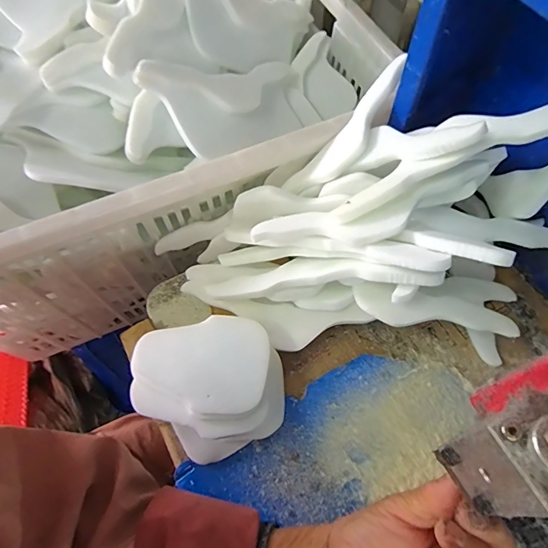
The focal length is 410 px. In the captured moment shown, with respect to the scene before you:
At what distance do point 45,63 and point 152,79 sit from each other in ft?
0.534

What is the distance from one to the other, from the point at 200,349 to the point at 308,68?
1.630 ft

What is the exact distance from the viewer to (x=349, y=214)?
42.7cm

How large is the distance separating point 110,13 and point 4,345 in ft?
1.762

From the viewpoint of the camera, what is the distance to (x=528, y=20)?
450mm

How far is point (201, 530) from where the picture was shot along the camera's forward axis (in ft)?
0.920

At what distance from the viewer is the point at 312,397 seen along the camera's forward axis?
46.4 cm

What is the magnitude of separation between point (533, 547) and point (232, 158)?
17.25 inches

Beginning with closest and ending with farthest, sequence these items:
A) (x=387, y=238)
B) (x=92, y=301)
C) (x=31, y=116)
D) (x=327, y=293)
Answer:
(x=387, y=238), (x=327, y=293), (x=31, y=116), (x=92, y=301)

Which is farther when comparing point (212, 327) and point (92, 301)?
point (92, 301)

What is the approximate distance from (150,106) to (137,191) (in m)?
0.136

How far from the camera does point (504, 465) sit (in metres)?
0.155

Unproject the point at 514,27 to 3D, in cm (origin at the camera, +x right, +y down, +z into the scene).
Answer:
(26.1, -26.7, 45.7)

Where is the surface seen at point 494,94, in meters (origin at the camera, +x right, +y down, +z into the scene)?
(0.269, -0.218, 0.511)

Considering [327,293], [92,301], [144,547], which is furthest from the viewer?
[92,301]

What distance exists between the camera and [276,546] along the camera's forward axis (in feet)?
0.929

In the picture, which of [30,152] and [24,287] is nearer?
[30,152]

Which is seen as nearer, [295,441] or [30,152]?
[295,441]

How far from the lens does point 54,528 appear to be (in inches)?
10.64

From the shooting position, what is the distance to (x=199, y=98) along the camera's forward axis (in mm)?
532

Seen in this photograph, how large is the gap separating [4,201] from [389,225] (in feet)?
1.529

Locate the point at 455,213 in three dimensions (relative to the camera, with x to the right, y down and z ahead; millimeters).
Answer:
(214, -70, 487)

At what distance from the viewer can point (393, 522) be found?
0.823 feet
